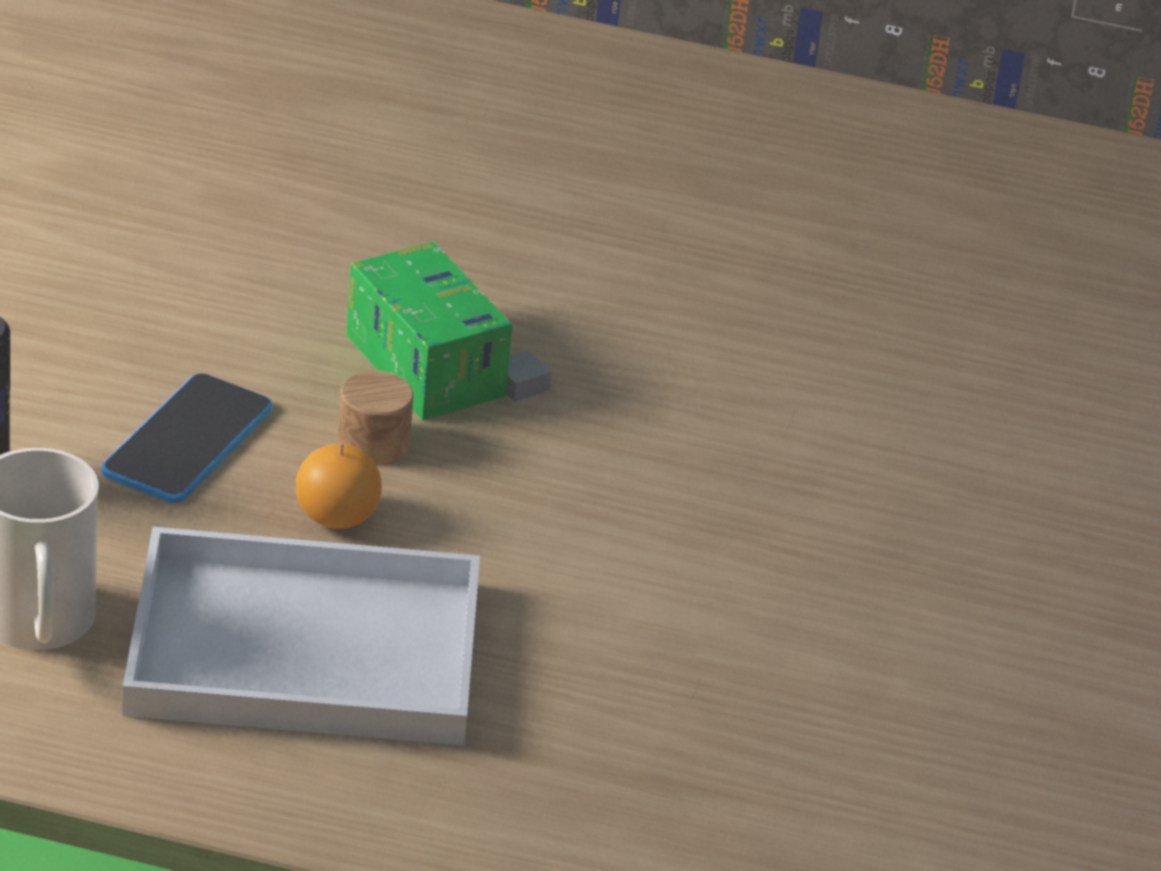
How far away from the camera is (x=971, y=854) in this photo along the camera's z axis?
8.691 ft

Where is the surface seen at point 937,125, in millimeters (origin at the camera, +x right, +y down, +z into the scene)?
(300, -260, 3360)

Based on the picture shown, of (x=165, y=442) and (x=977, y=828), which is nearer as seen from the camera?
(x=977, y=828)

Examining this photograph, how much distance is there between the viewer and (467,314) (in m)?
2.97

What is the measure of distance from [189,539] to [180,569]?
2.2cm

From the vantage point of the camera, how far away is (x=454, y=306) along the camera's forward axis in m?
2.97

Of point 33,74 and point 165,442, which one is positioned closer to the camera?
point 165,442

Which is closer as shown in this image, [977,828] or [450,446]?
[977,828]

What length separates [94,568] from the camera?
2.73 metres

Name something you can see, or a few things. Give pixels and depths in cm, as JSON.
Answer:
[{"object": "block", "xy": [526, 376], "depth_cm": 299.7}, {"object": "phone", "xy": [187, 437], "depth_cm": 291.7}]

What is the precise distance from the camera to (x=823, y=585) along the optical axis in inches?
112.59

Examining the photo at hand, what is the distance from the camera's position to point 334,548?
2802 mm

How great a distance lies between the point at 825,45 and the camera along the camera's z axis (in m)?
3.40

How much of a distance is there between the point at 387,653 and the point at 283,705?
10.8cm

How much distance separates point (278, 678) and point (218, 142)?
663 mm

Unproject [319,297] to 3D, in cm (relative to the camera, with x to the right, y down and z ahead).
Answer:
(-20.1, -10.6, 308.4)

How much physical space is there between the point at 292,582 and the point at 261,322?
0.31m

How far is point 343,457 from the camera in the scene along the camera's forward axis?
2.84 meters
